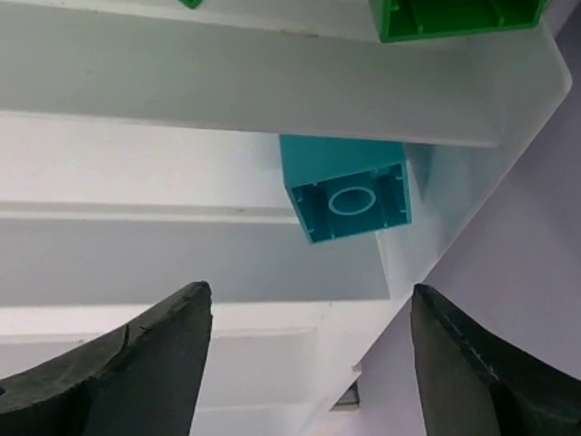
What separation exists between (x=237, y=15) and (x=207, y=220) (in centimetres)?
8.1

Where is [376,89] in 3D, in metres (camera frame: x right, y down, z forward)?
(0.020, -0.029, 0.123)

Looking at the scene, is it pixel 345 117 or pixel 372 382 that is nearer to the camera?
pixel 345 117

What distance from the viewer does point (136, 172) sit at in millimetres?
165

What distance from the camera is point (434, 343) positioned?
0.110 m

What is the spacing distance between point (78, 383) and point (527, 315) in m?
0.165

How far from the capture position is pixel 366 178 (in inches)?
5.69

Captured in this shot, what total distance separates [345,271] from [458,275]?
0.081 metres

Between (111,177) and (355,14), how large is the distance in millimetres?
86

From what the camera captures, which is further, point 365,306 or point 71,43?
point 365,306

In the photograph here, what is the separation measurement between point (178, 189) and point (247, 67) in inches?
2.53

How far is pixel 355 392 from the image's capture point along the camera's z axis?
392mm

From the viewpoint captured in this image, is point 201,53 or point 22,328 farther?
point 22,328

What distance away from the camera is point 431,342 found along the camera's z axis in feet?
0.365

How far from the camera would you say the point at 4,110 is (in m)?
0.102

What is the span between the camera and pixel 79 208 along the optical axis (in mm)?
177

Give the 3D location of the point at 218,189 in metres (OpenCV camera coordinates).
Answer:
(-0.023, -0.009, 0.176)

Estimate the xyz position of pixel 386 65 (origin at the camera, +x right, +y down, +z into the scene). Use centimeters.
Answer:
(2.3, -3.6, 12.8)

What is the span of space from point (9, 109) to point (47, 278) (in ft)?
0.265

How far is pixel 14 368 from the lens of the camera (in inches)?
9.82

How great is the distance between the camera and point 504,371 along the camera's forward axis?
8.2cm

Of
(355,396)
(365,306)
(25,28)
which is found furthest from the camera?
(355,396)

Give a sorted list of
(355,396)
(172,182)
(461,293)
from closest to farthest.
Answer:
1. (172,182)
2. (461,293)
3. (355,396)
